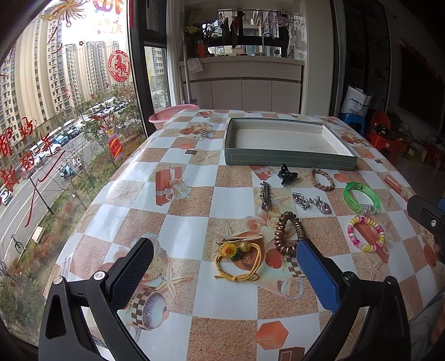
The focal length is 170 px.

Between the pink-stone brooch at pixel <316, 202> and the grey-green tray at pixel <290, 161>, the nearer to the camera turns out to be the pink-stone brooch.
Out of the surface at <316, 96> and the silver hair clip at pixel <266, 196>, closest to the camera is the silver hair clip at pixel <266, 196>.
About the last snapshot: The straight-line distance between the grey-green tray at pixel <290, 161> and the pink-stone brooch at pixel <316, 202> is 4.5 inches.
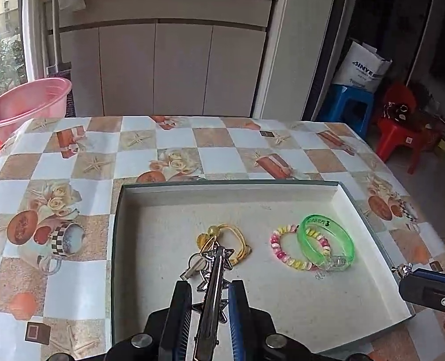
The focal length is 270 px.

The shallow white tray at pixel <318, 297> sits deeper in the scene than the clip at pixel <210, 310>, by 5.3 inches.
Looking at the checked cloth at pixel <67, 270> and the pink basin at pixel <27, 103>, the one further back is the pink basin.
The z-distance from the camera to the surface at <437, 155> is 86.0 inches.
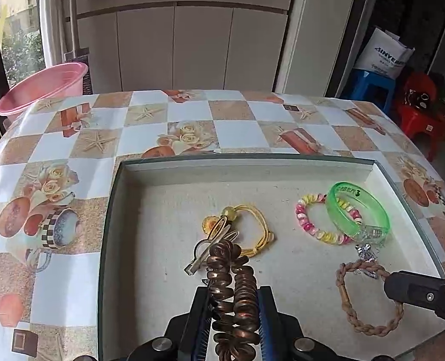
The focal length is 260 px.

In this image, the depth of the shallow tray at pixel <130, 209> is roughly 9.3 inches.
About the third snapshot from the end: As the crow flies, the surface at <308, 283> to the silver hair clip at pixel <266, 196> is 5.5 inches.
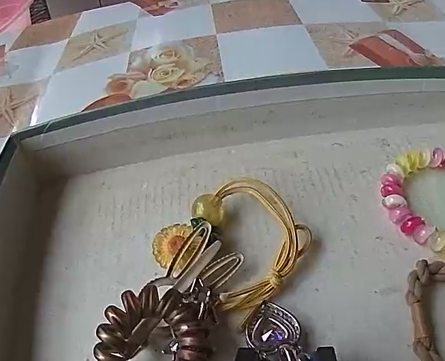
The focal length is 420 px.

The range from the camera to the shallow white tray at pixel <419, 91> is 7.4 inches.
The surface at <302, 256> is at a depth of 6.0 inches.
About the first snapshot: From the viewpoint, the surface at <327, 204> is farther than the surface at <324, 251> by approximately 1.9 inches.
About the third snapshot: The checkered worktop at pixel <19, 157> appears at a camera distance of 10.9 inches.
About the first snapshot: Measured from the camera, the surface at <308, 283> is 5.9 inches away.
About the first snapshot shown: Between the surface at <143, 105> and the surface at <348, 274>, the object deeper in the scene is the surface at <143, 105>.
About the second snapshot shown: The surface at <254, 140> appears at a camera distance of 18.9 inches.
